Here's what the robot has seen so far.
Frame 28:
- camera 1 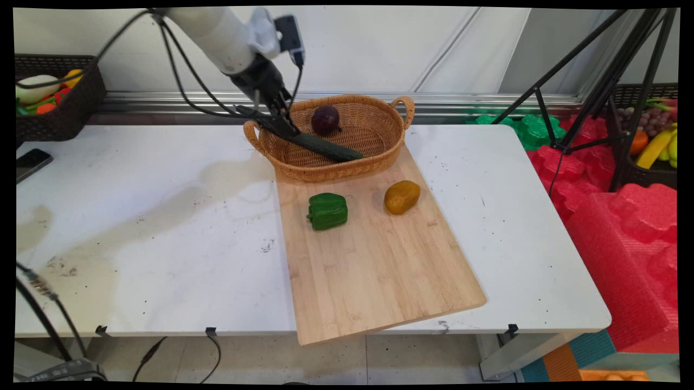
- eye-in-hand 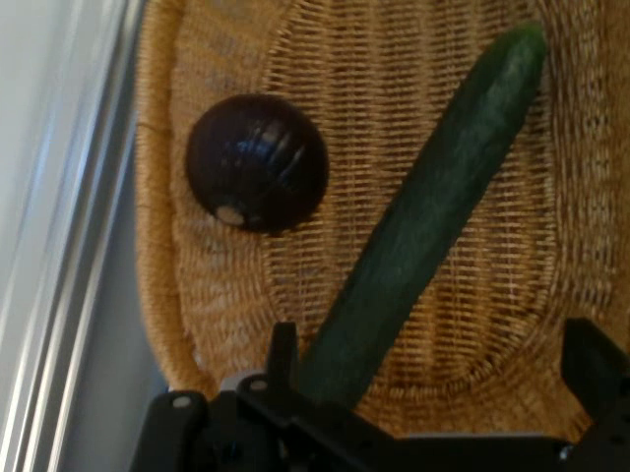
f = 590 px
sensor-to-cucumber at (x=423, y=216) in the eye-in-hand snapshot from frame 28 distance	29.3 cm.
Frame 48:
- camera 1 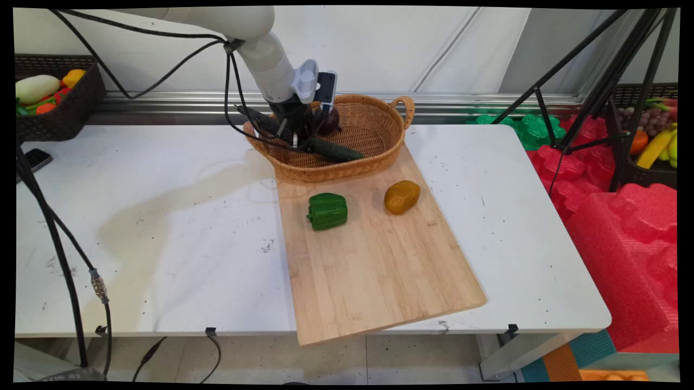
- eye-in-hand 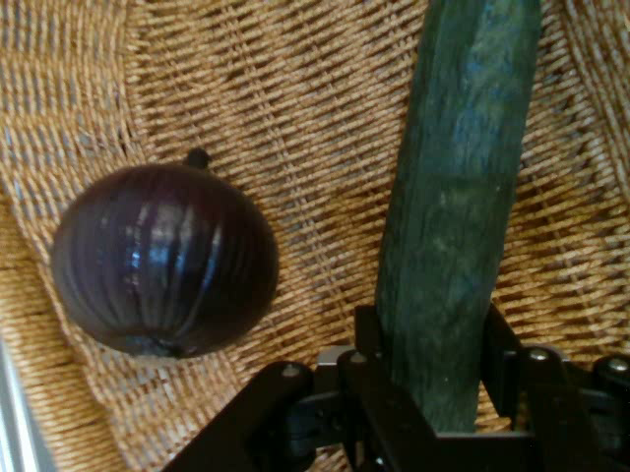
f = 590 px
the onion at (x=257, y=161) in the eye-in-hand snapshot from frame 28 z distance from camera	30.5 cm.
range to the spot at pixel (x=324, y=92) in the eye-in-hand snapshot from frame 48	23.6 cm.
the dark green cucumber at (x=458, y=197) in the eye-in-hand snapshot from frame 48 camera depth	17.6 cm.
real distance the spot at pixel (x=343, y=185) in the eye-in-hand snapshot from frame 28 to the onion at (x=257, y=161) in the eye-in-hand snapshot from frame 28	7.3 cm.
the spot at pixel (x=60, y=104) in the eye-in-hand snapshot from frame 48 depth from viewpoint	24.9 cm.
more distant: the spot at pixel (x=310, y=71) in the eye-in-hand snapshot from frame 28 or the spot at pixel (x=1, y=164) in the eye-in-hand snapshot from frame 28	The spot at pixel (x=1, y=164) in the eye-in-hand snapshot from frame 28.
